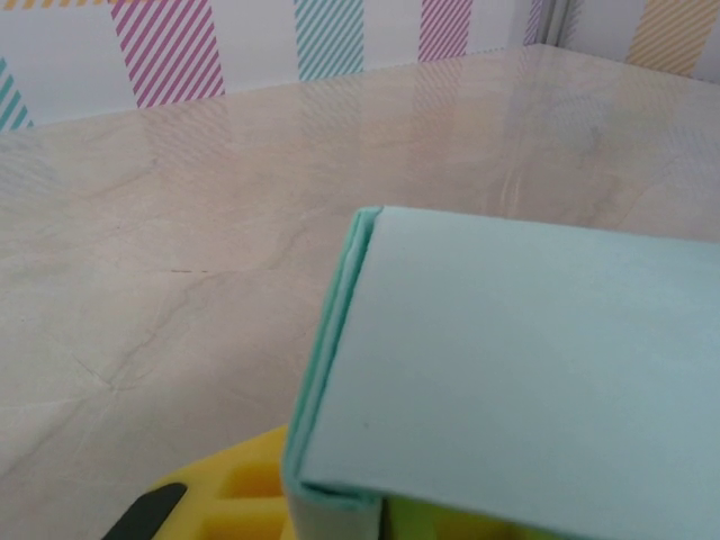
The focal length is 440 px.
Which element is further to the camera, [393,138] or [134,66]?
[134,66]

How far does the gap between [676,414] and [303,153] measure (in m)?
0.306

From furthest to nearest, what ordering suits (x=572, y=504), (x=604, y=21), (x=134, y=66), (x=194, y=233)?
1. (x=604, y=21)
2. (x=134, y=66)
3. (x=194, y=233)
4. (x=572, y=504)

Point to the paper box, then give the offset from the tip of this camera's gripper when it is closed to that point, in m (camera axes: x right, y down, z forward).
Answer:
[529,372], offset (0.016, -0.025, -0.050)

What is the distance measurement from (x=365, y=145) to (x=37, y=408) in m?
0.260

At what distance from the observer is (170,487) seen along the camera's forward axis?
61 millimetres

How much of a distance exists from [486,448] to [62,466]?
0.147 meters

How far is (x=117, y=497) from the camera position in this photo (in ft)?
0.419

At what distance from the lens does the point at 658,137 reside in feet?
1.172

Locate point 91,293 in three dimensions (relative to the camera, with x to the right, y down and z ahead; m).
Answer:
(-0.118, 0.010, 0.198)

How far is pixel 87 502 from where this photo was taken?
0.127m

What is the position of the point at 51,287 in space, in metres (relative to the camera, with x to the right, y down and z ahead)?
(-0.139, 0.007, 0.201)

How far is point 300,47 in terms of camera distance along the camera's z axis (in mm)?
480

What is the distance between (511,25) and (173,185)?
1.910 ft

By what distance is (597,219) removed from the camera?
254 mm

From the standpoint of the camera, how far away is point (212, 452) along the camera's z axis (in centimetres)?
14.0

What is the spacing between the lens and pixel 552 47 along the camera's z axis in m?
0.614

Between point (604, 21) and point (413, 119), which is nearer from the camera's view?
point (413, 119)
